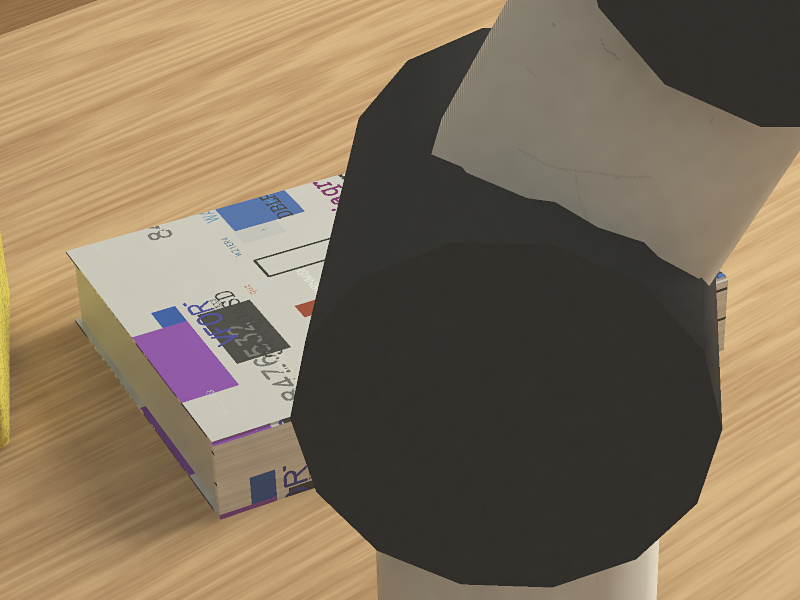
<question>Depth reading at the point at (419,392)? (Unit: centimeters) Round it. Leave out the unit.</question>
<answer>40</answer>
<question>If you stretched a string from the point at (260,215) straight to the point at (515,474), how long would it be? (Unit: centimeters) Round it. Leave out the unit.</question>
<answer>35</answer>
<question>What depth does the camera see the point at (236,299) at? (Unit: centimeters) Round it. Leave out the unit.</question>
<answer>70</answer>
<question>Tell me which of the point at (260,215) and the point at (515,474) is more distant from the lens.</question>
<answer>point at (260,215)</answer>
